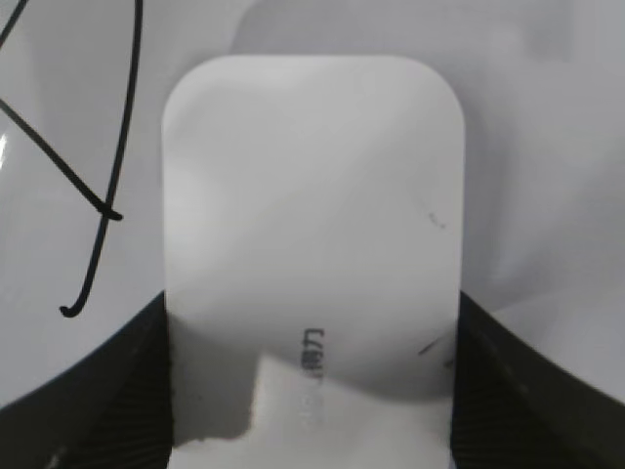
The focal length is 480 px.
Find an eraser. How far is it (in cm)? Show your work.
Pixel: (312, 245)
Edges: (165, 261), (461, 261)
Size in the image = 461 − 165 = 296 px
Physical size ≈ 6.1 cm
Depth = focal length × physical size / size in the image = 480 × 6.1 / 296 = 9.9 cm
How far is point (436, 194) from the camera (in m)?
0.10
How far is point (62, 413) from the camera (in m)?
0.07
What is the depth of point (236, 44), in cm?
13.0
